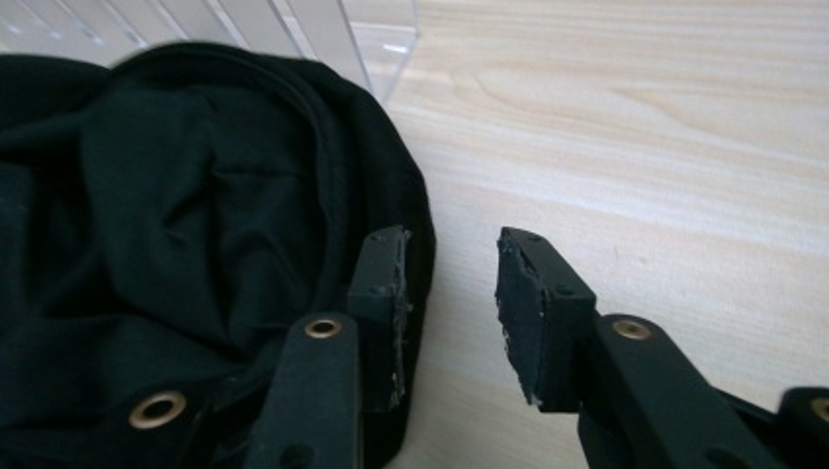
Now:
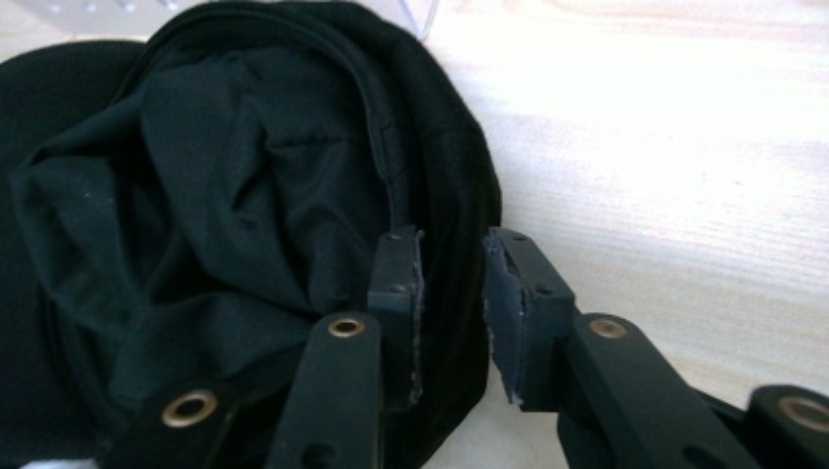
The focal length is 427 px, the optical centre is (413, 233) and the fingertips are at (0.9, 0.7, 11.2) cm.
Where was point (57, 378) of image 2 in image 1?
out of view
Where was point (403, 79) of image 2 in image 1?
[356, 127]
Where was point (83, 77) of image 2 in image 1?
[28, 87]
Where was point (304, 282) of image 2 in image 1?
[225, 310]
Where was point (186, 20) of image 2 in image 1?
[155, 54]
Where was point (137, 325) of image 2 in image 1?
[15, 339]
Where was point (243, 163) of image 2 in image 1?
[185, 180]
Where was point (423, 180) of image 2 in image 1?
[363, 216]
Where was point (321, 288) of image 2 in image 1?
[244, 317]
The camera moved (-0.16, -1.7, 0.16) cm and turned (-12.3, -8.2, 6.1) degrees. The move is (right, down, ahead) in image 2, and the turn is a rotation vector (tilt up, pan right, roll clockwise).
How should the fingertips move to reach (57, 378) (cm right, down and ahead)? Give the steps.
In image 1: out of view, so can't triangulate
Depth ≈ 15.9 cm
Right of the camera = (x − centre x) × depth ÷ focal length = (57 − 413) × 15.9 ÷ 427 = -13.3 cm
Down from the camera = (y − centre y) × depth ÷ focal length = (378 − 233) × 15.9 ÷ 427 = 5.4 cm
Offset = (right, down, depth) − fingertips = (-13.3, 5.4, 15.9) − (0.9, 0.7, 11.2) = (-14.2, 4.7, 4.7) cm
If I closed now, would that point be between the fingertips? no
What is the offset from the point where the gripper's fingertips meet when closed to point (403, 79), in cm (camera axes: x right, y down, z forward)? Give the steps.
In image 1: (356, 127)
Lens distortion: small
Without the rotation = (356, 127) rotated by (12.3, 8.2, -6.1) degrees = (399, 28)
Disparity in y = 28 − 79 = -51 px
Pixels from centre = 28 − 233 = -205 px
Depth = (focal length × move down − pixels from centre × move ahead) ÷ disparity = (427 × (-1.7) − (-205) × 0.16) ÷ (-51) = (-725.9 − (-32.8)) ÷ (-51) = -693.1 ÷ (-51) = 13.6 cm
Right of the camera = (x − centre x) × depth ÷ focal length = (403 − 413) × 13.6 ÷ 427 = -0.3 cm
Down from the camera = (y − centre y) × depth ÷ focal length = (79 − 233) × 13.6 ÷ 427 = -4.9 cm
Offset = (right, down, depth) − fingertips = (-0.3, -4.9, 13.6) − (0.9, 0.7, 11.2) = (-1.2, -5.6, 2.4) cm
If I closed now, would that point be between the fingertips? no
